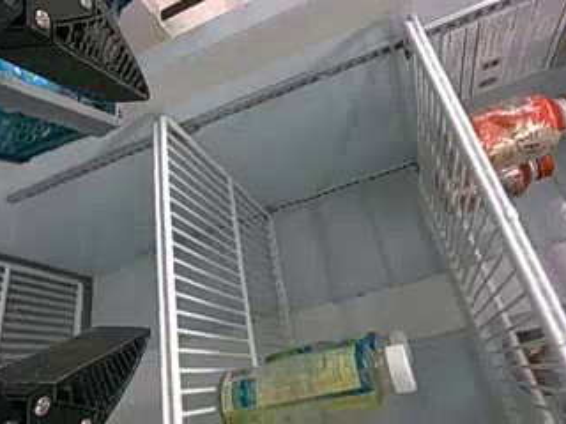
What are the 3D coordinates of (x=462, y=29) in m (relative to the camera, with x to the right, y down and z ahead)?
(0.195, -0.199, 0.409)

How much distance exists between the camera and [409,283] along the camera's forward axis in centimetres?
61.2

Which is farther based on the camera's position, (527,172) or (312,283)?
(312,283)

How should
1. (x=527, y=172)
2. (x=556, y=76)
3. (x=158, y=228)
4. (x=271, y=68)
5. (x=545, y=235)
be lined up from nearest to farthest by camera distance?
(x=158, y=228) < (x=271, y=68) < (x=527, y=172) < (x=556, y=76) < (x=545, y=235)

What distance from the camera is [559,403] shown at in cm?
28.1

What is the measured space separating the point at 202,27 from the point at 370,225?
0.42 meters

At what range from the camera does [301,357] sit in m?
0.36

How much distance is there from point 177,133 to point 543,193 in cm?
56.2

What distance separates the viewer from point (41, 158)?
0.48 m

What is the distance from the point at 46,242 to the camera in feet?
2.21

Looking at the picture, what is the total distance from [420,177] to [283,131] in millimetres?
263

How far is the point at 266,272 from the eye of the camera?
2.251 ft

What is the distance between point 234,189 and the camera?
59.8 cm

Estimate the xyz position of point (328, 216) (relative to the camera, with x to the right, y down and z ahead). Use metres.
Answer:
(0.082, 0.008, 0.694)

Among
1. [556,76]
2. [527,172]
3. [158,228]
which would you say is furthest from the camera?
[556,76]

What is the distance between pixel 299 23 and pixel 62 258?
0.64 metres

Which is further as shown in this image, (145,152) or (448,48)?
(145,152)

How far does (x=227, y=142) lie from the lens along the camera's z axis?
514 millimetres

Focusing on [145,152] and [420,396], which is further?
[420,396]

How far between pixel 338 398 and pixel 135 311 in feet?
1.91

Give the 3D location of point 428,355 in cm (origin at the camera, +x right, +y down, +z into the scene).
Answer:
(22.1, 21.9, 57.7)

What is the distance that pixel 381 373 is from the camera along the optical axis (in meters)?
0.33

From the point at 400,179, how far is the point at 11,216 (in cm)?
62.3
